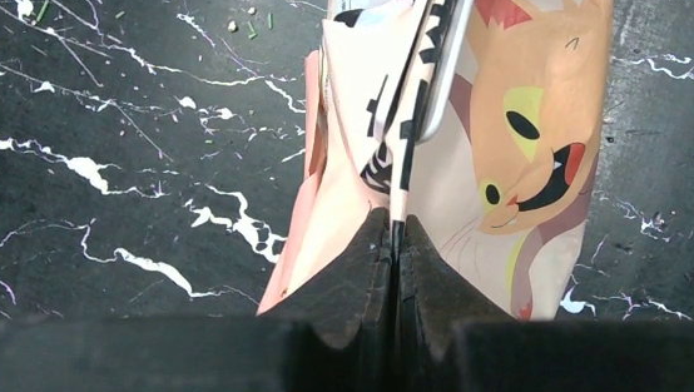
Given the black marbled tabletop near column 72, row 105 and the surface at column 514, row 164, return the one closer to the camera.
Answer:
The surface at column 514, row 164.
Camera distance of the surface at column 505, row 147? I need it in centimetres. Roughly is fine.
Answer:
16 centimetres.
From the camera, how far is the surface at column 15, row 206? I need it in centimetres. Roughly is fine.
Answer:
32 centimetres.
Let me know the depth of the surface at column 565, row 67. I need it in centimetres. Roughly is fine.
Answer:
16 centimetres.
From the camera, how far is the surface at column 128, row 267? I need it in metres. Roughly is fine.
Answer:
0.31 metres.
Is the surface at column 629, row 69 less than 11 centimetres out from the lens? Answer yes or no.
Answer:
No.
